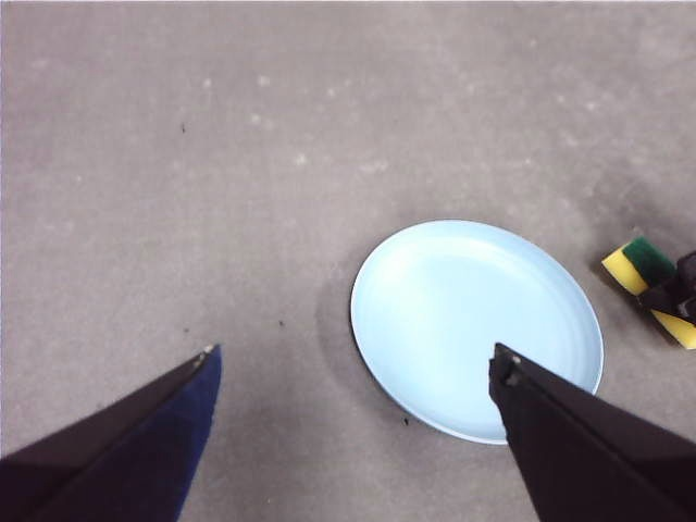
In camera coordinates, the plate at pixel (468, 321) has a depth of 411 mm.
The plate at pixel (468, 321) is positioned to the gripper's right.
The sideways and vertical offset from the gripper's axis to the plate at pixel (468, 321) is 93 mm right and 119 mm down.
